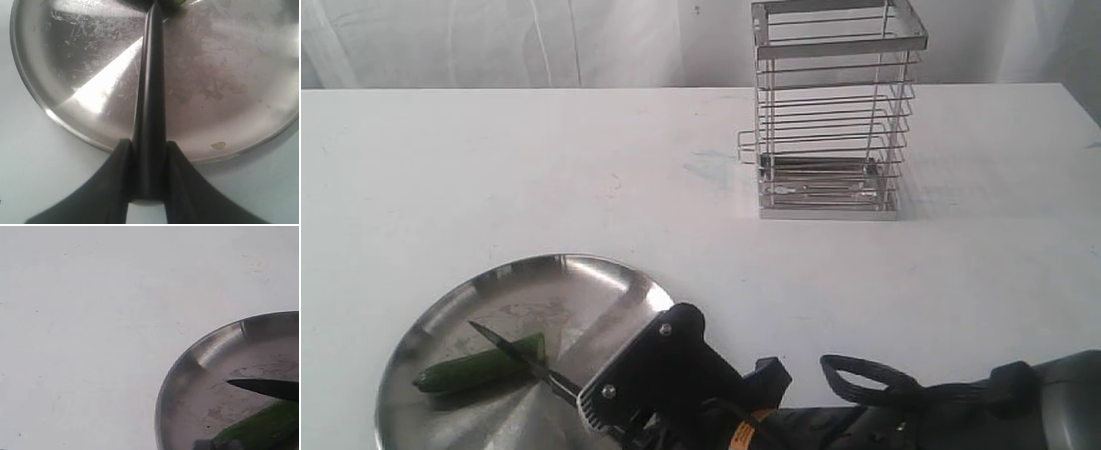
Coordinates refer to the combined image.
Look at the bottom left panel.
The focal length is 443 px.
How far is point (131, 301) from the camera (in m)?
0.457
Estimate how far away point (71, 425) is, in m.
0.313
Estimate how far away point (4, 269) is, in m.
0.508
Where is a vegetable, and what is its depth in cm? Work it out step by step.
Position in the image: (271, 423)
Edge pixels: (260, 411), (277, 442)
Size in the image = √((277 - 260)² + (442 - 411)²) = 35 px
True size ≈ 2.3 cm
Depth = focal length × true size / size in the image = 443 × 2.3 / 35 = 29.1 cm
